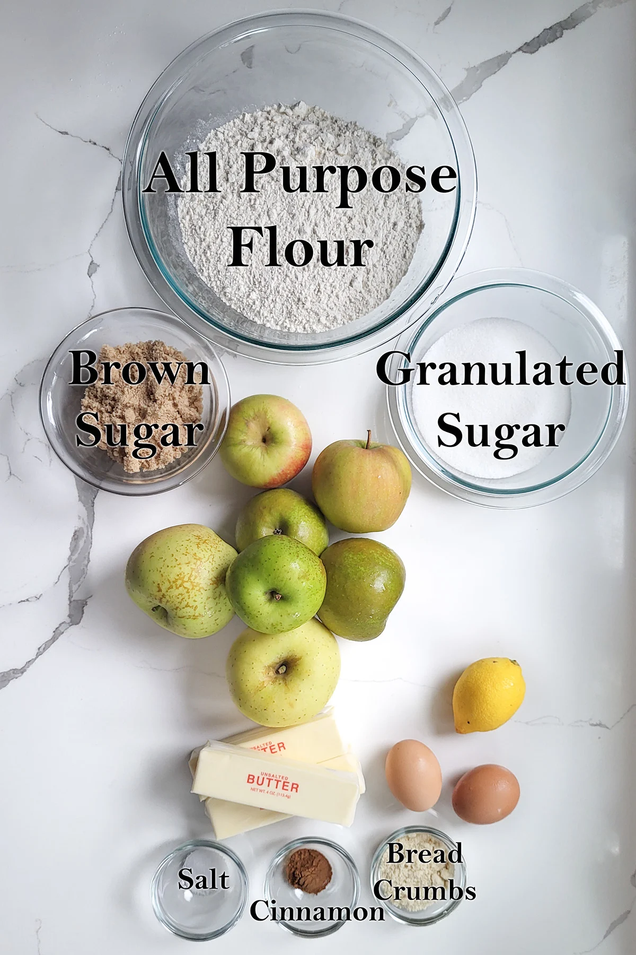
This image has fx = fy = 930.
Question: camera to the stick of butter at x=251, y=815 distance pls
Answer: About 26.5 in

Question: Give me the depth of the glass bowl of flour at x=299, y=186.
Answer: About 26.0 in

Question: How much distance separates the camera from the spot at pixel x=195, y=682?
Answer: About 27.6 in

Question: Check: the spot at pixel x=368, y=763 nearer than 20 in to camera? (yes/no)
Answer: No

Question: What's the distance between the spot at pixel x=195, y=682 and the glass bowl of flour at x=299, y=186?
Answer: About 14.6 in

